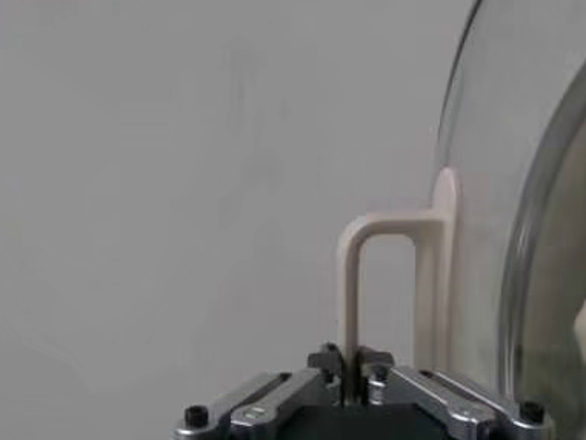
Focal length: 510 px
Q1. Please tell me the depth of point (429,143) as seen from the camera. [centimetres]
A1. It's roughly 52.8 centimetres from the lens.

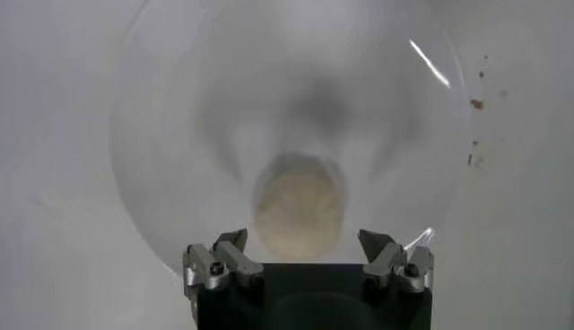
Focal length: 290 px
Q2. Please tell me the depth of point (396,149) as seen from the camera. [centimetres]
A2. It's roughly 28.3 centimetres from the lens.

